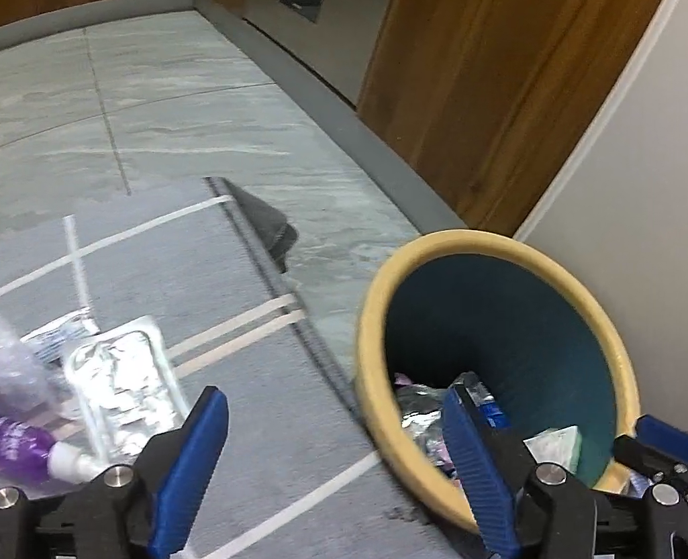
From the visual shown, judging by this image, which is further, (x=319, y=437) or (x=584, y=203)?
(x=584, y=203)

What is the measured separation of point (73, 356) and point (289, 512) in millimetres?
166

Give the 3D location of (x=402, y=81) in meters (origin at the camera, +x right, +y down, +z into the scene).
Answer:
(0.099, -0.335, 0.636)

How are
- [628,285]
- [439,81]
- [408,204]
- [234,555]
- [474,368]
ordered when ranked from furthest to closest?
[408,204] → [439,81] → [474,368] → [628,285] → [234,555]

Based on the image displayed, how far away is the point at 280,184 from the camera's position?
73.9 centimetres

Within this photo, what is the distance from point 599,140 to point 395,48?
42.7cm

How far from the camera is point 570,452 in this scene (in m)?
0.289

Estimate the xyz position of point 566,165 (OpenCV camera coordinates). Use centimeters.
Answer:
(22.2, -11.5, 35.8)

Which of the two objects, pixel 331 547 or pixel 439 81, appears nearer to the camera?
pixel 331 547

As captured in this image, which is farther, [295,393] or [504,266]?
[504,266]

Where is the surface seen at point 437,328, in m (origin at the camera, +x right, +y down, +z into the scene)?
(0.097, 0.050, 0.417)

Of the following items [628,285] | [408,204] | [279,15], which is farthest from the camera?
[279,15]

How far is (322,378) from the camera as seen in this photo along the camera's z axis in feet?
0.880

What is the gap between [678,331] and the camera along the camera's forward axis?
0.971 feet

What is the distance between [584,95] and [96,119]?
0.922 metres

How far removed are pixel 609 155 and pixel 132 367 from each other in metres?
0.424

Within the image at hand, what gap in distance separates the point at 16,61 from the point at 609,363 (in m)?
1.608

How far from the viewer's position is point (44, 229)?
0.284 meters

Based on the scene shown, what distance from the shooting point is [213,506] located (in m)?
0.202

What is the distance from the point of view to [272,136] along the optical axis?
0.831m

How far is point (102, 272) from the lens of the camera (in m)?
0.277

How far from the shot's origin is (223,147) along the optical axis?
0.773m

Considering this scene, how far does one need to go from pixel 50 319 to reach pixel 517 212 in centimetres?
56.1
